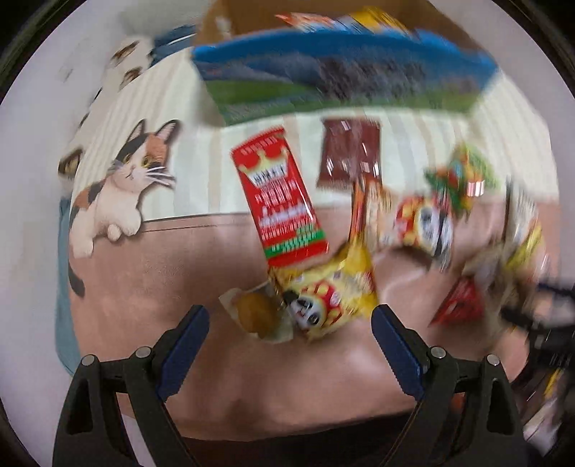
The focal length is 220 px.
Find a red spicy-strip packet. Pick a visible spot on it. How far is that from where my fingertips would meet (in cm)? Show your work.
Where the fingertips would meet: pixel (288, 303), depth ≈ 13.1 cm
Red spicy-strip packet: pixel (292, 235), depth ≈ 19.3 cm
Forward = object depth - fingertip depth = 19.3 - 13.1 = 6.2 cm
Right of the fingertips ≈ 0.3 cm
Down from the fingertips ≈ -4.3 cm
Distance = √(forward² + right² + down²) = √(6.2² + 0.3² + (-4.3)²) = 7.6 cm
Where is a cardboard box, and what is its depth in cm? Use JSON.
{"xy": [258, 67], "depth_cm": 13.4}
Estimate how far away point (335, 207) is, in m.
0.191
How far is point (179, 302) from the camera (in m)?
0.196
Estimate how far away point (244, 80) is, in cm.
14.7
